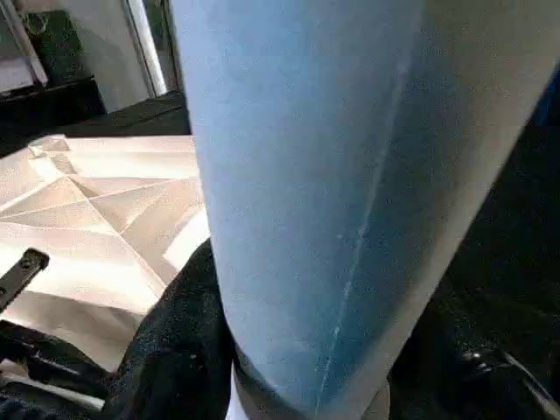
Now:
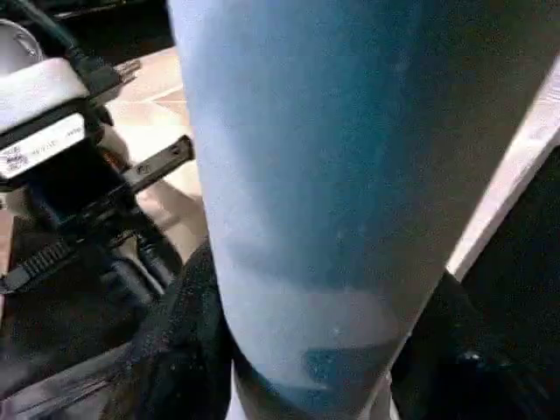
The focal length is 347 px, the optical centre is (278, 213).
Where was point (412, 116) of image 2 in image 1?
on the gripper
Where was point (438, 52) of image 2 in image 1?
on the gripper
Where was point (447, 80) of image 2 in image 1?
on the gripper
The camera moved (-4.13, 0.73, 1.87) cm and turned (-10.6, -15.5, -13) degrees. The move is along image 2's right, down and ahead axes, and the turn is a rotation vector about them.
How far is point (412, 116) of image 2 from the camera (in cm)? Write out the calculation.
In image 1: it moves with the camera, so can't triangulate
Depth ≈ 3.6 cm
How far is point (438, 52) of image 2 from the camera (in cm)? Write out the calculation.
In image 1: it moves with the camera, so can't triangulate
Depth ≈ 3.2 cm
